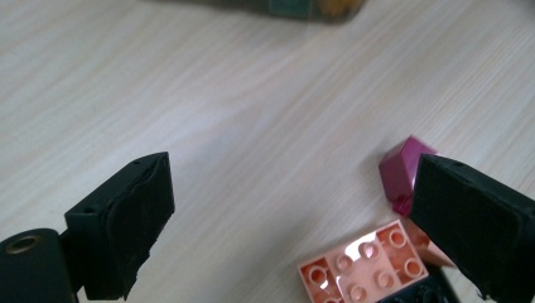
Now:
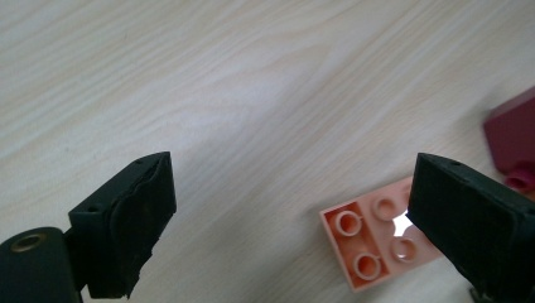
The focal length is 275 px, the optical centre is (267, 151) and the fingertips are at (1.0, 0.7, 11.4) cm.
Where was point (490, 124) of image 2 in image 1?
[384, 164]
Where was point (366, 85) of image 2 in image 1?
[291, 138]
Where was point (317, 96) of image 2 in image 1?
[252, 151]
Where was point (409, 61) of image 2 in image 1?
[324, 116]
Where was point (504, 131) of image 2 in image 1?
[393, 170]
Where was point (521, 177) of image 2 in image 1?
[399, 206]
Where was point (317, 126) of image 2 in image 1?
[253, 176]
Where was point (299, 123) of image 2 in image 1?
[239, 174]
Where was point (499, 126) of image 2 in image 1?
[390, 166]
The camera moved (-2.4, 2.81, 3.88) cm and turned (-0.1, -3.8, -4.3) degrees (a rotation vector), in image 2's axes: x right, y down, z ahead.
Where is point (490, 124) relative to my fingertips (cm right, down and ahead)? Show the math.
Match in image 1: (384, 164)
Lens distortion: small
Without the rotation = (384, 164) rotated by (0.1, 3.8, 4.3) degrees = (405, 174)
Disparity in x = 405 − 490 = -85 px
Pixels from centre = 405 − 267 = 138 px
Depth = (focal length × move right − pixels from centre × move ahead) / disparity = (275 × (-2.4) − 138 × 3.88) / (-85) = (-660 − 535.44) / (-85) = -1195.44 / (-85) = 14.1 cm
Right of the camera ≈ 11.6 cm
Down from the camera ≈ -1.4 cm
Offset = (right, down, depth) − fingertips = (11.6, -1.4, 14.1) − (1.0, 0.7, 11.4) = (10.6, -2.1, 2.7) cm
Between the fingers? no
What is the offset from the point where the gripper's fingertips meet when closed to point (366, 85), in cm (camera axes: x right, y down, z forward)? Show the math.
Match in image 1: (291, 138)
Lens distortion: small
Without the rotation = (291, 138) rotated by (0.1, 3.8, 4.3) degrees = (310, 140)
Disparity in x = 310 − 366 = -56 px
Pixels from centre = 310 − 267 = 43 px
Depth = (focal length × move right − pixels from centre × move ahead) / disparity = (275 × (-2.4) − 43 × 3.88) / (-56) = (-660 − 166.84) / (-56) = -826.84 / (-56) = 14.8 cm
Right of the camera = (x − centre x) × depth / focal length = (366 − 267) × 14.8 / 275 = 5.3 cm
Down from the camera = (y − centre y) × depth / focal length = (85 − 151) × 14.8 / 275 = -3.6 cm
Offset = (right, down, depth) − fingertips = (5.3, -3.6, 14.8) − (1.0, 0.7, 11.4) = (4.3, -4.3, 3.4) cm
Between the fingers? no
